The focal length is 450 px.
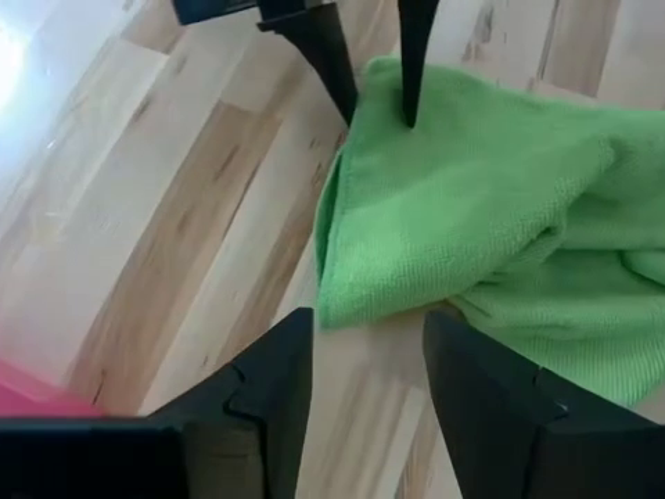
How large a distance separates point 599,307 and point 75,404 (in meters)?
0.270

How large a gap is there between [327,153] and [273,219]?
0.053 meters

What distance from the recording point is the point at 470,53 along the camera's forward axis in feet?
0.964

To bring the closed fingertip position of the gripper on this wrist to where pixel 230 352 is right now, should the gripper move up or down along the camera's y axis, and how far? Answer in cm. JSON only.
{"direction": "down", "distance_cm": 3.4}

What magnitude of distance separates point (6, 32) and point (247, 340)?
0.855 feet

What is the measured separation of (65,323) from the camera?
238 mm

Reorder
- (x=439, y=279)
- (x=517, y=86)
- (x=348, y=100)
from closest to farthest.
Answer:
(x=439, y=279)
(x=348, y=100)
(x=517, y=86)

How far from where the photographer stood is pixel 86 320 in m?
0.239

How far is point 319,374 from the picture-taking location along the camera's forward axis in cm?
23.5

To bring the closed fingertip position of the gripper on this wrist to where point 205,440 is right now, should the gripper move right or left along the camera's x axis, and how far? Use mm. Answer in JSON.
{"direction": "left", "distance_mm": 22}

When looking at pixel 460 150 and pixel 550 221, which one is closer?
pixel 550 221

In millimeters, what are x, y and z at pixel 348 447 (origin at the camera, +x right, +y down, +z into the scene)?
(8, 100, 225)

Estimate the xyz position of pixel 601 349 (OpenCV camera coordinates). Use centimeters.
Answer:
(13.5, 5.1, 22.2)

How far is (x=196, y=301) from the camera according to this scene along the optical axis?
0.243m

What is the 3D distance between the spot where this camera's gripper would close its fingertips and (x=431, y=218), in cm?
11.7

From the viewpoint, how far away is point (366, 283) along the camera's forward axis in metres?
0.207

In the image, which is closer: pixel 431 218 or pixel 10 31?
pixel 431 218

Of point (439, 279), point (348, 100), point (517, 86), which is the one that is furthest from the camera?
point (517, 86)

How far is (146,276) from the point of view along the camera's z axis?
247 mm

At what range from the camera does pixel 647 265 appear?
23.0 centimetres

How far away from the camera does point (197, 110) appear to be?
0.279 meters

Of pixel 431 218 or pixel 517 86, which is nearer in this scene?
pixel 431 218

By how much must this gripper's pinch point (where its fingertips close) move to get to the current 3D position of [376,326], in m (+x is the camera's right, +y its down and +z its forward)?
(0.013, 0.022, 0.134)

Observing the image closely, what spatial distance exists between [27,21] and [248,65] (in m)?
0.152

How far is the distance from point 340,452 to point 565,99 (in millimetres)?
251

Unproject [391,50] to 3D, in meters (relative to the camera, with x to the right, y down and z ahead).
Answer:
(0.039, -0.130, 0.293)

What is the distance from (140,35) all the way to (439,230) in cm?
23.7
